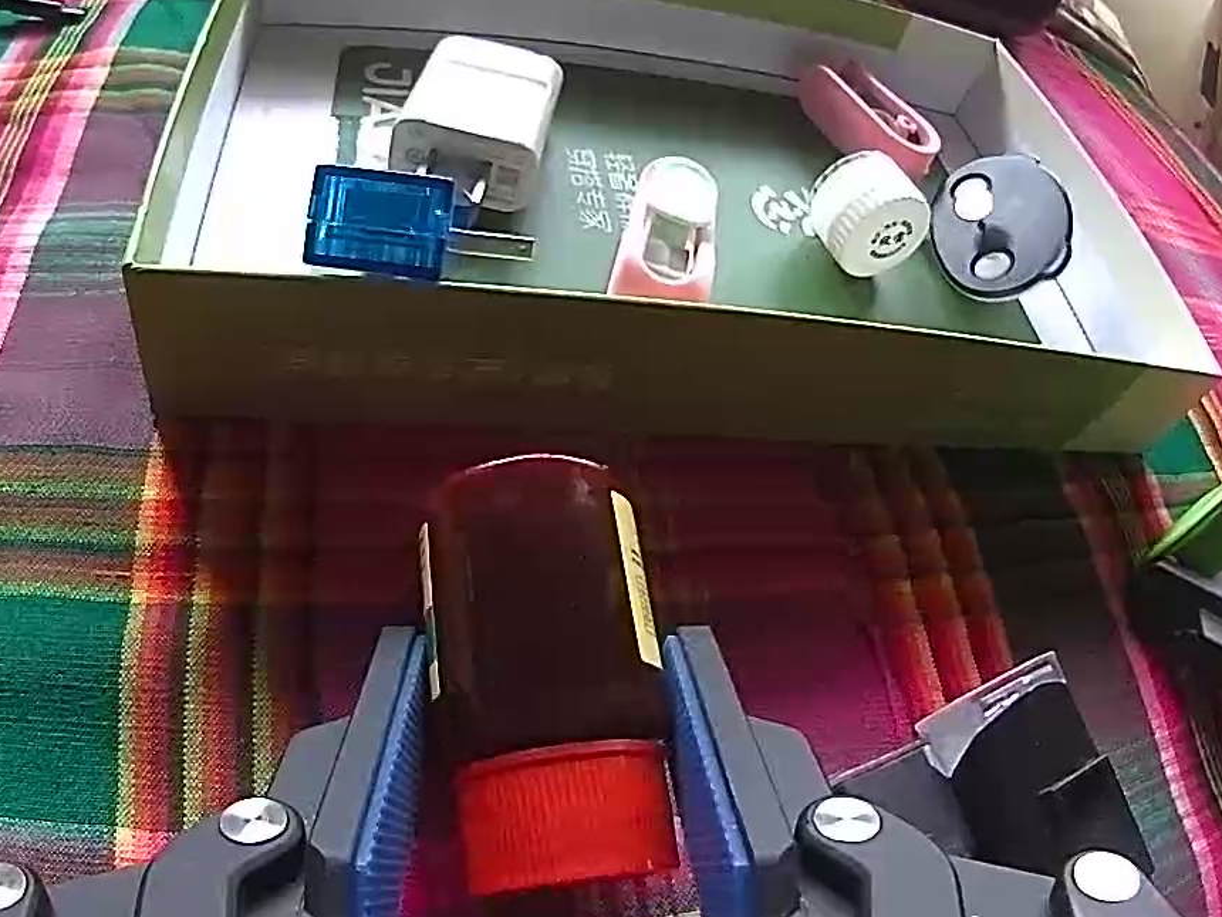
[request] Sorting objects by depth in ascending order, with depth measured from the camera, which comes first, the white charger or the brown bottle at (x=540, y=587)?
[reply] the brown bottle
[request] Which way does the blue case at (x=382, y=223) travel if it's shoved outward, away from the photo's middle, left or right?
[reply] left
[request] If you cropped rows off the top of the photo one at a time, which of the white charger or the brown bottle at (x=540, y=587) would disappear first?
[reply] the white charger
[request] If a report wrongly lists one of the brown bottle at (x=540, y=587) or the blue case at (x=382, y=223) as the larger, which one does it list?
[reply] the blue case
